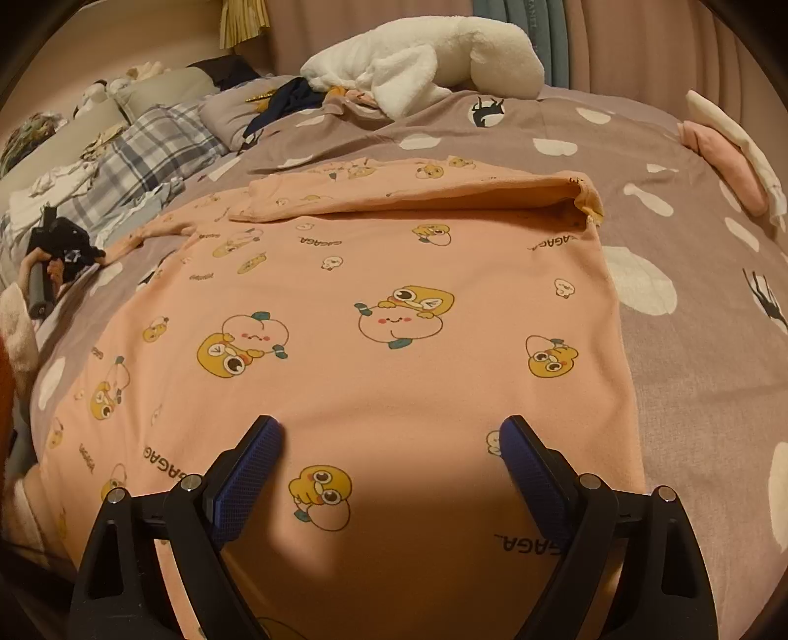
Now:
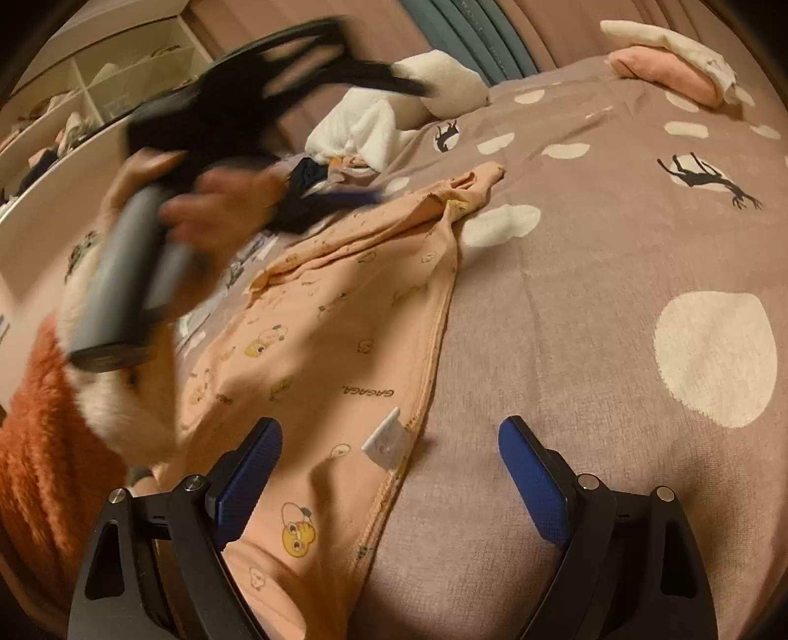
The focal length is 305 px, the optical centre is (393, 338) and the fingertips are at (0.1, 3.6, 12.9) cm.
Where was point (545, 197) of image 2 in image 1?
[663, 260]
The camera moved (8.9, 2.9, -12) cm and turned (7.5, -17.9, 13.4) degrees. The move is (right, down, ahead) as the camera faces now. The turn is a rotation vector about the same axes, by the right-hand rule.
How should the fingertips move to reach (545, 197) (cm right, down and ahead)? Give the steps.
In image 1: (663, 260)
Lens distortion: too large to triangulate
Depth by eye: about 21.2 cm
Right of the camera: about 12.8 cm
Down from the camera: about -11.8 cm
Offset = (right, down, depth) - fingertips = (12.8, -11.8, 21.2) - (0.1, 3.6, 12.9) = (12.7, -15.4, 8.3) cm
Between the fingers? no
